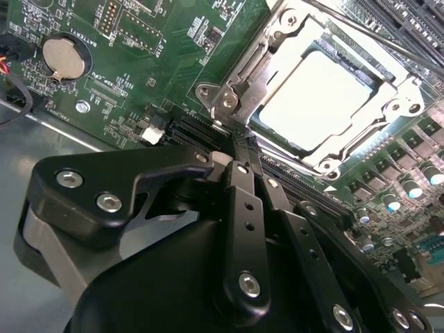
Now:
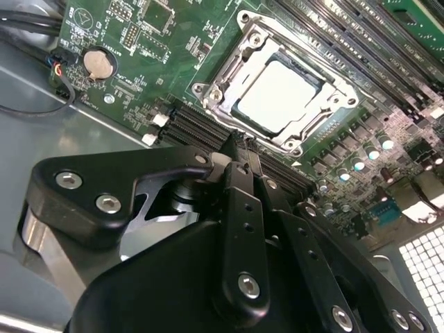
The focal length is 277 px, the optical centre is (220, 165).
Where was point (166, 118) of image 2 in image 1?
[161, 132]
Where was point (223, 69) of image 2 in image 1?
[240, 64]
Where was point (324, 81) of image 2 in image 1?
[382, 80]
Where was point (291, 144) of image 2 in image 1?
[327, 165]
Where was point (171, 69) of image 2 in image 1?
[167, 64]
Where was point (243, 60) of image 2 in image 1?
[270, 50]
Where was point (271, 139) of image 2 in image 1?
[301, 159]
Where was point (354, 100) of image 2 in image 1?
[418, 106]
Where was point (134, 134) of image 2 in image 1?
hidden
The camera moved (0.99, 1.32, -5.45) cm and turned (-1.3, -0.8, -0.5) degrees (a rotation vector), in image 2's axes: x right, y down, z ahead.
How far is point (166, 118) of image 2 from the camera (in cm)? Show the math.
In image 1: (161, 132)
Lens distortion: small
Corrected for the turn = (161, 132) rotated by (1.3, 0.8, 0.5) degrees = (165, 125)
Shift in y = 125 - 118 = 7 px, too small to triangulate
Estimated depth ~ 19.9 cm
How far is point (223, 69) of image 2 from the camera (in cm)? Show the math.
In image 1: (240, 64)
Lens distortion: small
Corrected for the turn = (240, 64) rotated by (1.3, 0.8, 0.5) degrees = (245, 57)
Shift in x = 245 - 223 = 22 px
Pixels from centre = 245 - 220 = 25 px
Depth = (focal length * move right - pixels from centre * move ahead) / shift = (277 * 0.99 - 25 * (-5.45)) / 22 = (274.23 - (-136.25)) / 22 = 410.48 / 22 = 18.7 cm
